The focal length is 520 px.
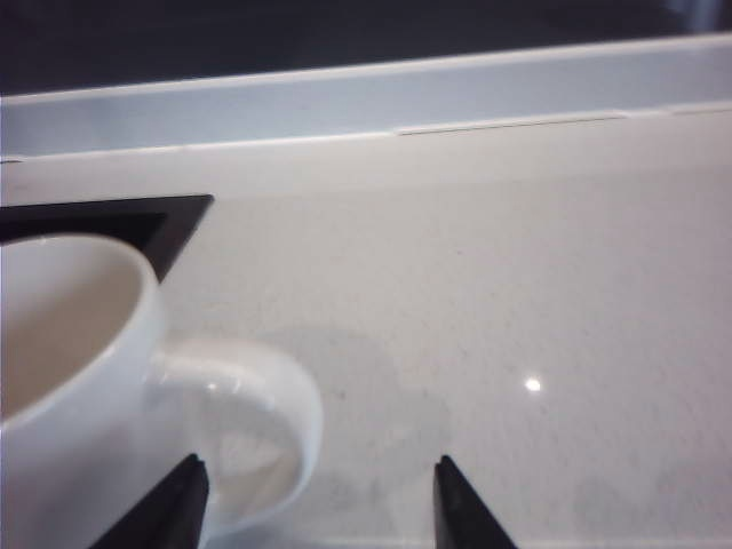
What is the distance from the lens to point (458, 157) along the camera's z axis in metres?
0.411

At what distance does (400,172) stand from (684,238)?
195 mm

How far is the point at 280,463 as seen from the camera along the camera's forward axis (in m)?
0.196

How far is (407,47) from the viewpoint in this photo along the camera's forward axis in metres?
0.444

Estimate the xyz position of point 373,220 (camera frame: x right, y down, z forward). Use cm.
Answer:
(0.1, -3.5, 34.0)

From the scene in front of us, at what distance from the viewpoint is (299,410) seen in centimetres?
21.3

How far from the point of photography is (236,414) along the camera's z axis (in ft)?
0.711

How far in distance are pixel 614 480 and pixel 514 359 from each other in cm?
6.3

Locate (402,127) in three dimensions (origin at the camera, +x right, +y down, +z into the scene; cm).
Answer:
(2.6, -12.8, 45.9)

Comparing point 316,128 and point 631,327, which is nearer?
point 631,327

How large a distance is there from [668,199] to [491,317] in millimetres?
164

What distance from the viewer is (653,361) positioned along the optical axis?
22.0 centimetres

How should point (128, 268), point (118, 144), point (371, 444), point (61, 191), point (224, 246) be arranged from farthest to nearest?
point (118, 144) > point (61, 191) > point (224, 246) > point (371, 444) > point (128, 268)

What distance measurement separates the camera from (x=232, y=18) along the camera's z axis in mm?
435

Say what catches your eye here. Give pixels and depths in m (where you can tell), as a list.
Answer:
- pale speckled stone countertop [514,297]: 0.263 m
- raised back ledge [458,86]: 0.439 m
- white ceramic cylindrical mug [80,378]

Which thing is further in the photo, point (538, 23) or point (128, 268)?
point (538, 23)

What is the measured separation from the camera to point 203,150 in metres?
0.471

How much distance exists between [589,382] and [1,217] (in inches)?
16.03
